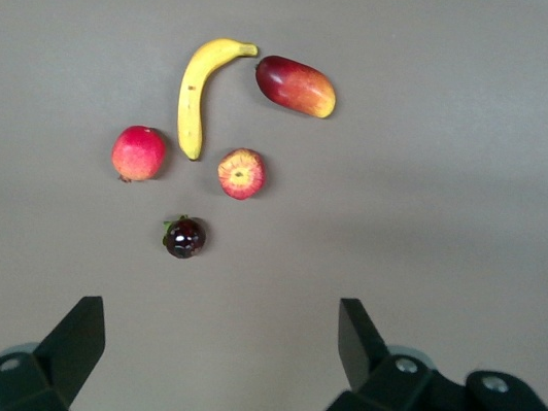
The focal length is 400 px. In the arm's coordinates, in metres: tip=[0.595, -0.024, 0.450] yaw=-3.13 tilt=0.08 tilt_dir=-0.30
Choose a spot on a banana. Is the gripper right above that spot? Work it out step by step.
Banana: at (194, 97)
Where the gripper would land: (263, 189)
Gap right in the picture ≈ -0.096 m
Gap up in the picture ≈ 0.140 m
Picture right, in the arm's axes = (cos(yaw), sin(yaw)) = (cos(-3.13), sin(-3.13)) = (-1.000, -0.012)
Picture up, in the arm's axes = (-sin(yaw), cos(yaw)) = (0.012, -1.000)
Move = gap right · picture right + gap up · picture up = -0.096 · (-1.000, -0.012) + 0.140 · (0.012, -1.000) = (0.098, -0.139) m
New position = tip + move = (0.595, -0.024) + (0.098, -0.139) = (0.693, -0.163) m
Length of the move = √(0.098² + (-0.139)²) = 0.170 m
Lined up (within 0.02 m)? 0.170 ≥ 0.02, so no
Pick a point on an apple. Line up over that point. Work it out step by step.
Apple: at (241, 173)
Where the gripper would land: (263, 189)
Gap right in the picture ≈ -0.028 m
Gap up in the picture ≈ 0.030 m
Picture right, in the arm's axes = (cos(yaw), sin(yaw)) = (cos(-3.13), sin(-3.13)) = (-1.000, -0.012)
Picture up, in the arm's axes = (-sin(yaw), cos(yaw)) = (0.012, -1.000)
Move = gap right · picture right + gap up · picture up = -0.028 · (-1.000, -0.012) + 0.030 · (0.012, -1.000) = (0.028, -0.030) m
New position = tip + move = (0.595, -0.024) + (0.028, -0.030) = (0.623, -0.054) m
Length of the move = √(0.028² + (-0.030)²) = 0.041 m
Lined up already (within 0.02 m)? 0.041 ≥ 0.02, so no
